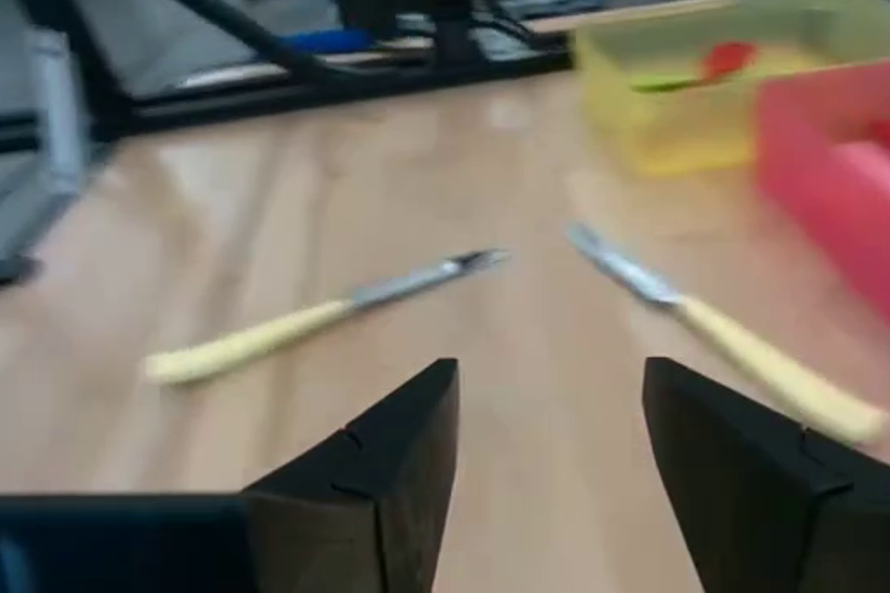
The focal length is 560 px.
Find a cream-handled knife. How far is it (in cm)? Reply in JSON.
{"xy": [830, 410], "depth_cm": 24.3}
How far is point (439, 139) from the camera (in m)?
0.50
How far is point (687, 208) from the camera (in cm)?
38.4
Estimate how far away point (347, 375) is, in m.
0.30
